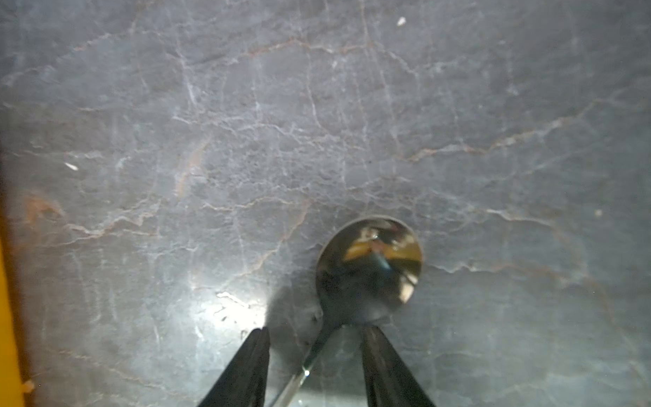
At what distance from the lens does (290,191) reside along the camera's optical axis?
0.096 m

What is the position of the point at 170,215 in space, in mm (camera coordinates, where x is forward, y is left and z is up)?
(99, 67, -5)

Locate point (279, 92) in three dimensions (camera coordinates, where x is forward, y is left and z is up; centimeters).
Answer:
(9.4, 1.9, 4.1)

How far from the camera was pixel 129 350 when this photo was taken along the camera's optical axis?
0.104 meters

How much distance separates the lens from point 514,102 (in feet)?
0.295

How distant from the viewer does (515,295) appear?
0.094 metres

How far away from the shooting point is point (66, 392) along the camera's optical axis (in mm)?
107

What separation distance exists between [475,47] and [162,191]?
0.135 meters

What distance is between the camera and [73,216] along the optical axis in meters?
0.102

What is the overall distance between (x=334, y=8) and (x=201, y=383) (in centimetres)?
15.7

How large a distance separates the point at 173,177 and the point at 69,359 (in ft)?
0.320

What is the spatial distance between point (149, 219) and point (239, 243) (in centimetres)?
4.2

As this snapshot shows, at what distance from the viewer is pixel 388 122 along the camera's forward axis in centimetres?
9.3

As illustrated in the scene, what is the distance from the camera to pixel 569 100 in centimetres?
8.9

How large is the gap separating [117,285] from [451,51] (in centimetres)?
16.7

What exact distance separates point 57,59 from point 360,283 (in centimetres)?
15.8

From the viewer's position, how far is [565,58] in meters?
0.088

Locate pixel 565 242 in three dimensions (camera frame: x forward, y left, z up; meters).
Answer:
(0.092, -0.089, -0.014)
